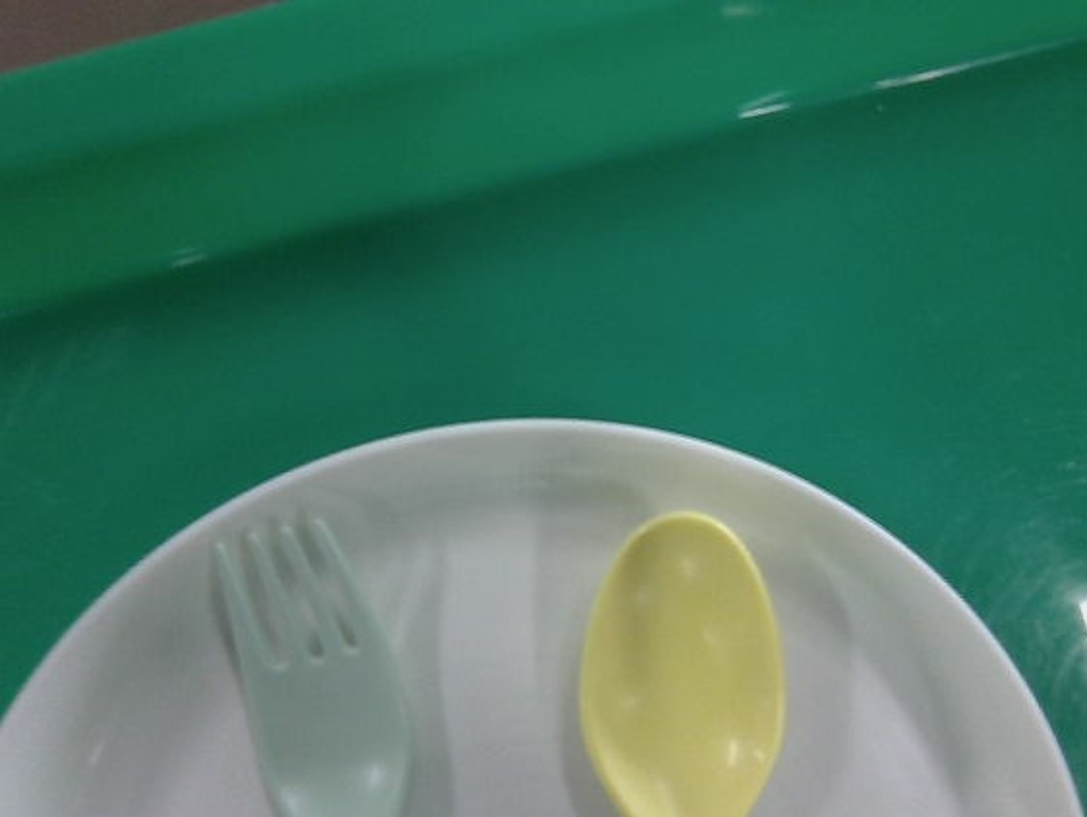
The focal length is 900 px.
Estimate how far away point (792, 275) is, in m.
0.16
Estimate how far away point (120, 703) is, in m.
0.14
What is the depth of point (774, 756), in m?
0.14
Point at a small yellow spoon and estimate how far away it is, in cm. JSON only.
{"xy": [681, 668], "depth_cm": 14.6}
